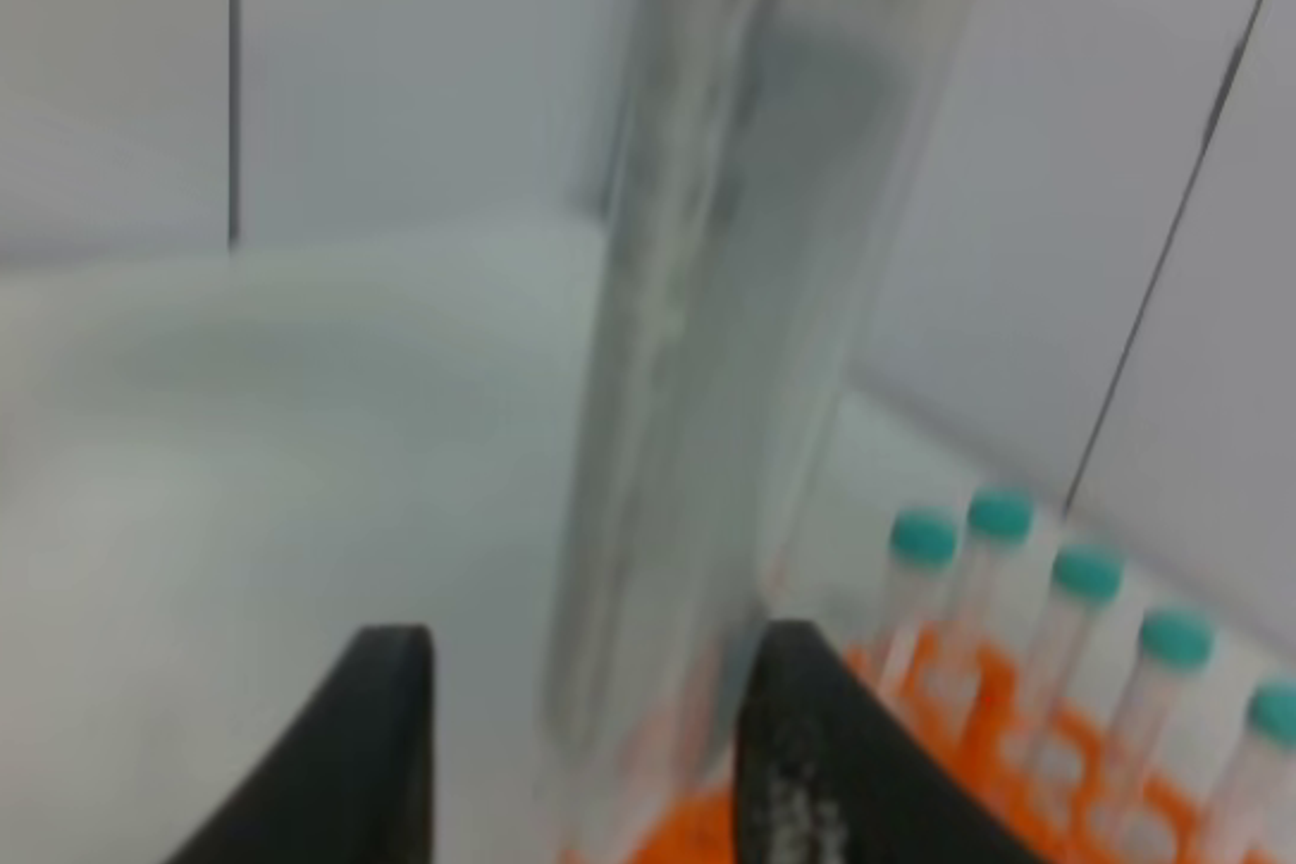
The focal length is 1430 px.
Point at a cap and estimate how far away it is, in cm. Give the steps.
Pixel: (922, 542)
Edge pixels: (891, 539), (955, 539)
Size in the image = 955 - 891 = 64 px
Actual size ≈ 2.0 cm
Distance from the camera = focal length · actual size / size in the image = 1430 · 2.0 / 64 = 44.7 cm
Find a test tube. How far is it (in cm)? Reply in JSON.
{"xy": [1251, 784], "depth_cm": 42.3}
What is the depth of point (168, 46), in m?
0.771
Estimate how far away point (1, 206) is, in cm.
77.1
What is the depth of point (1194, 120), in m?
0.636
